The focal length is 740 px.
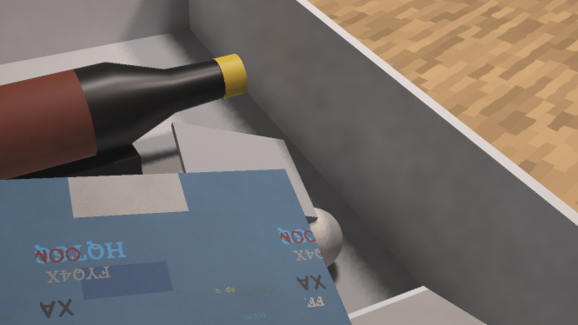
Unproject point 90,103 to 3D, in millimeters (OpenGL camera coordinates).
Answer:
(-128, 38, -477)

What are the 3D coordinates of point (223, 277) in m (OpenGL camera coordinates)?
(-0.025, -0.045, -0.291)

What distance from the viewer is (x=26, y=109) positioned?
1.518 feet

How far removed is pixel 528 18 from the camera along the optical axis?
0.786m

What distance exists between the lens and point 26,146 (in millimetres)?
464

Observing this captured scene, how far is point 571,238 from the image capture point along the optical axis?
331 millimetres

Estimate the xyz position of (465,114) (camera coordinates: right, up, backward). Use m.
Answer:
(0.148, 0.041, -0.626)

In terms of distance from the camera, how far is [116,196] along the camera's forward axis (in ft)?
1.009

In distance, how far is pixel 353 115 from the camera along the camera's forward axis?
0.480 meters

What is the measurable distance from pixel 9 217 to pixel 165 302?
70 millimetres

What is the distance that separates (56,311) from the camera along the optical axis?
26.1 cm

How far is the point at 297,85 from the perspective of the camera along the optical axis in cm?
54.3

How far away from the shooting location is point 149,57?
0.682 meters

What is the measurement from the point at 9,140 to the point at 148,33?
0.923 ft
